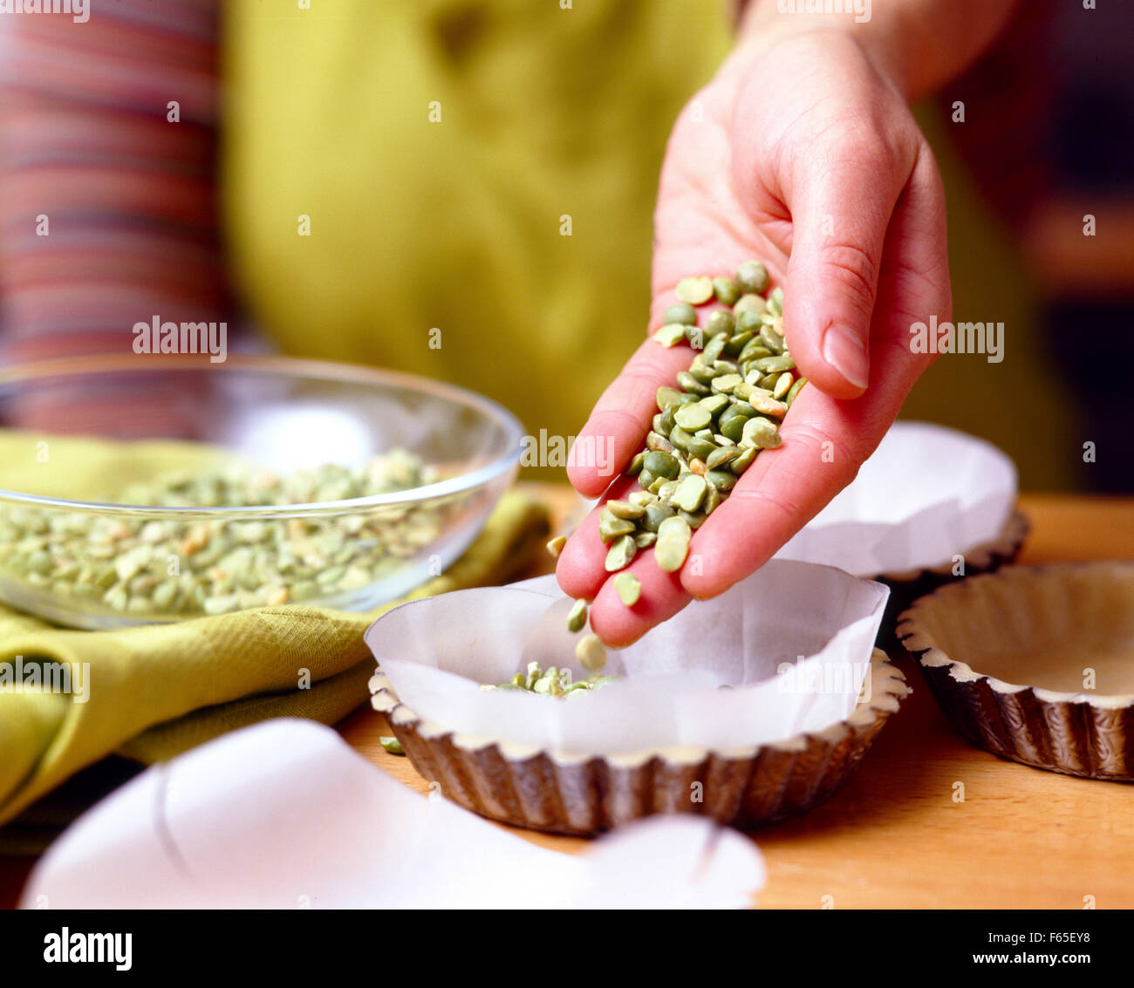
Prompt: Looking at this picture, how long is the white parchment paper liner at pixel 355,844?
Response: approximately 0.149m

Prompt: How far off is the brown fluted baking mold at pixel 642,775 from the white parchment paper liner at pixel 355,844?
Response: approximately 0.065m

